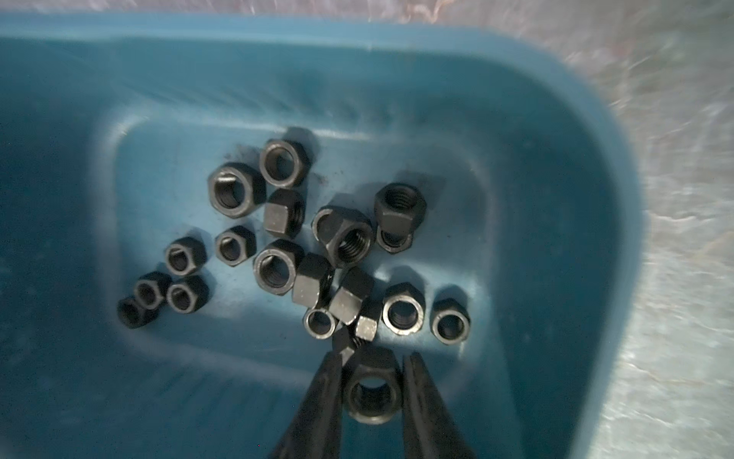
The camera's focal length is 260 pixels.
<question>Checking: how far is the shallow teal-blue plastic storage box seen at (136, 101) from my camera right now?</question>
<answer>Approximately 5.2 in.</answer>
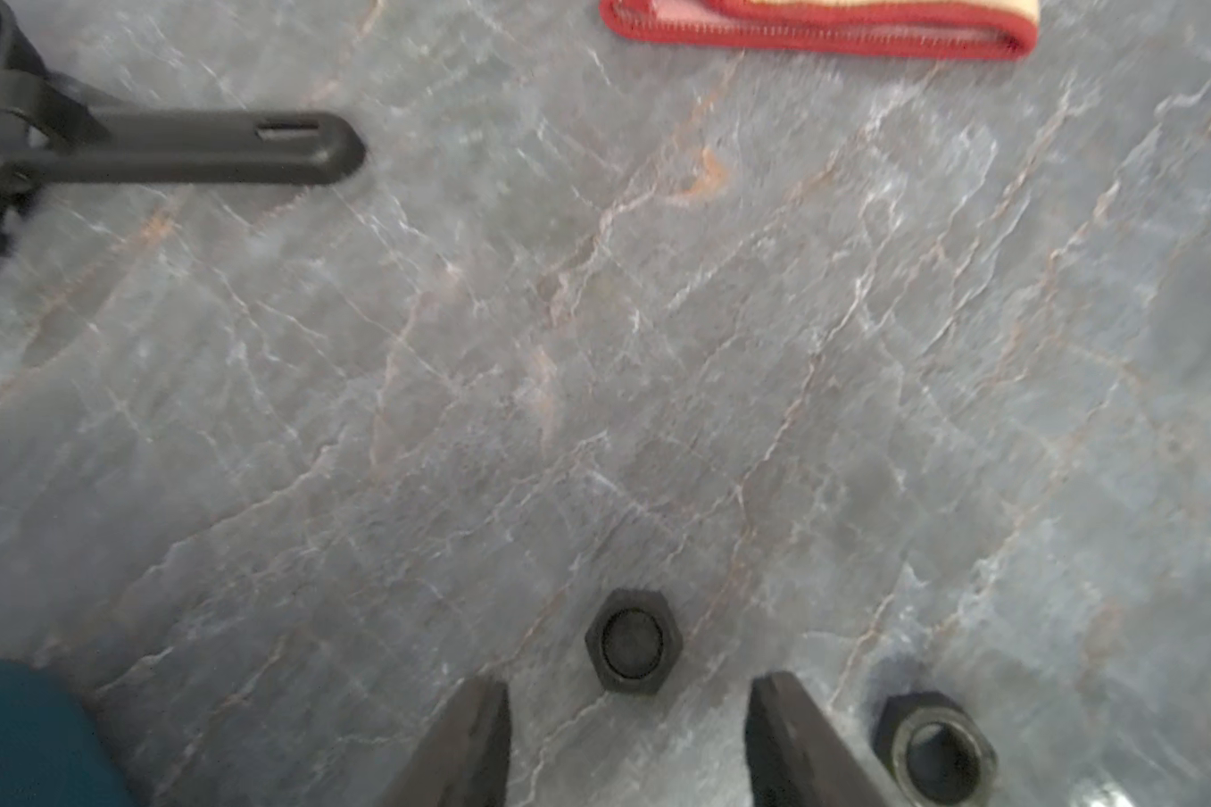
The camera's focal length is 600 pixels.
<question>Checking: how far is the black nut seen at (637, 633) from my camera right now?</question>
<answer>Approximately 6.0 in.</answer>
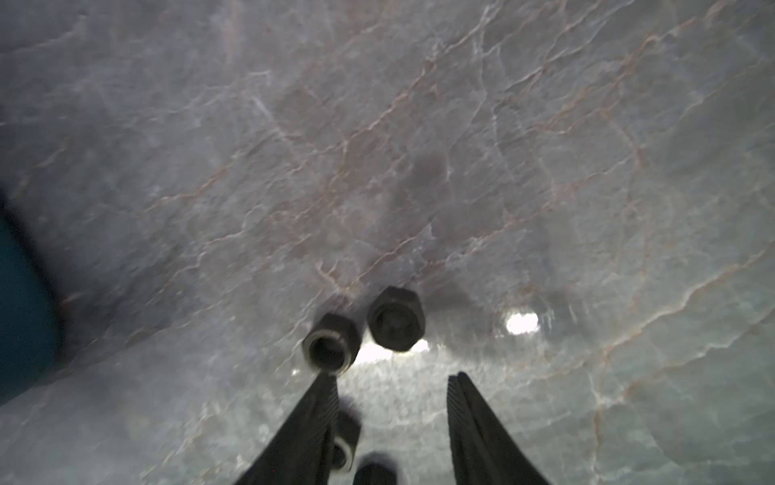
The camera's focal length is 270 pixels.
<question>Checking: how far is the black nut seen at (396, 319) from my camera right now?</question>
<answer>Approximately 4.2 in.</answer>
